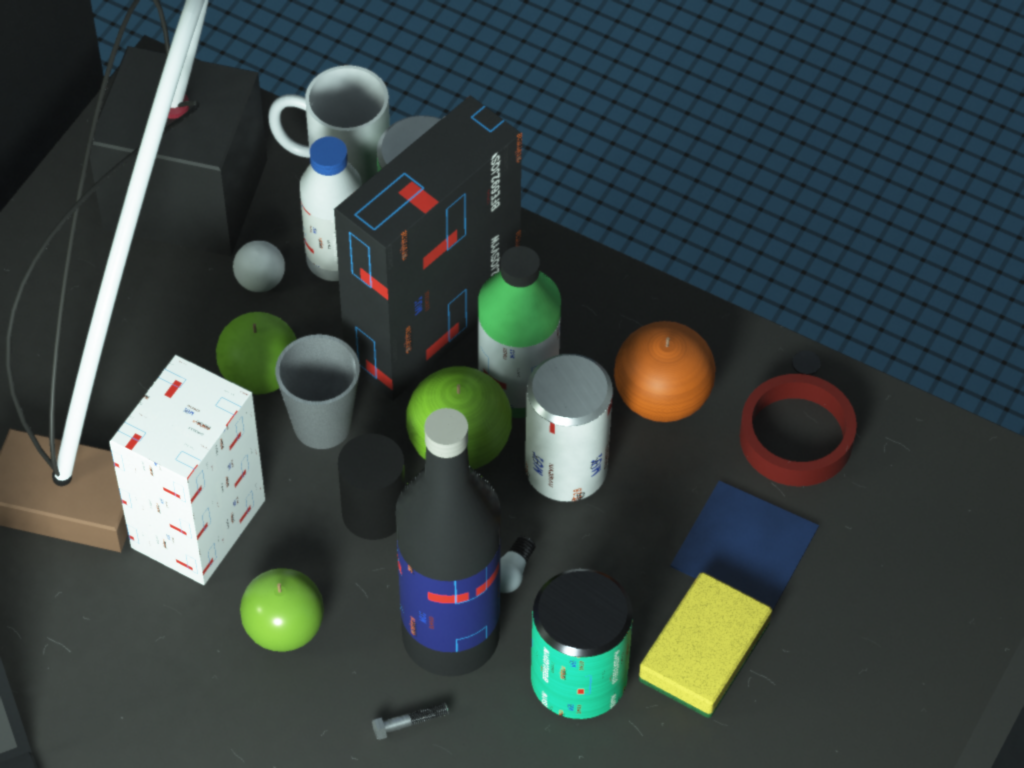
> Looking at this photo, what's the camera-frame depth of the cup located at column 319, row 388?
Its depth is about 238 centimeters.
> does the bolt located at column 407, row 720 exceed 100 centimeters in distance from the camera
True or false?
true
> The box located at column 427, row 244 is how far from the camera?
Around 227 centimeters.
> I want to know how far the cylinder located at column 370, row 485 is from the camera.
About 226 centimeters from the camera.
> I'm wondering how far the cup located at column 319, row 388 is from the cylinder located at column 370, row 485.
That's roughly 15 centimeters.
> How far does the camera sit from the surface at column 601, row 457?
Around 231 centimeters.
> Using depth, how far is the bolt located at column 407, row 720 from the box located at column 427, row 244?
About 37 centimeters.
